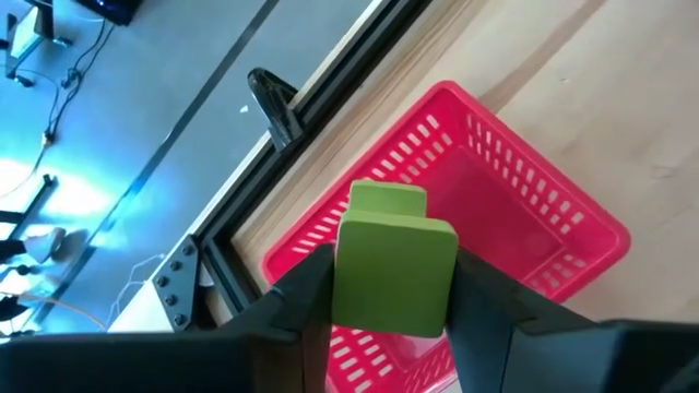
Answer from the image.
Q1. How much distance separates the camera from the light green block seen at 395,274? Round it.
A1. 9 centimetres

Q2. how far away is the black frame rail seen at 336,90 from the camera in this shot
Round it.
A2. 27 centimetres

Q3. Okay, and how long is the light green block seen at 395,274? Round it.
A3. 4 centimetres

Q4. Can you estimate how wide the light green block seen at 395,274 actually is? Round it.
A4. 3 centimetres

